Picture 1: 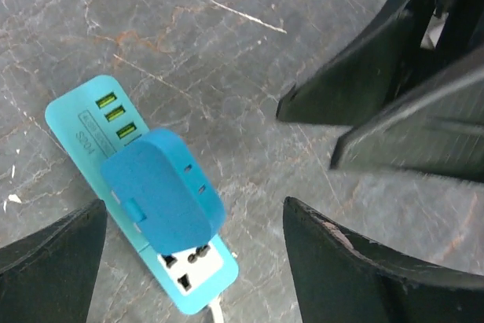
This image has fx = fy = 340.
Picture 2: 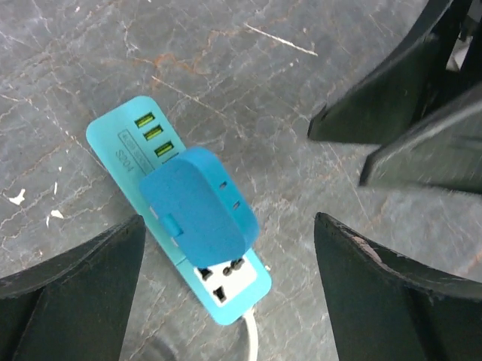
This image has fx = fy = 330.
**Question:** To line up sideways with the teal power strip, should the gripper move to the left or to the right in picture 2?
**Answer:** left

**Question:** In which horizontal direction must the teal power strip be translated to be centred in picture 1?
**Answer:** right

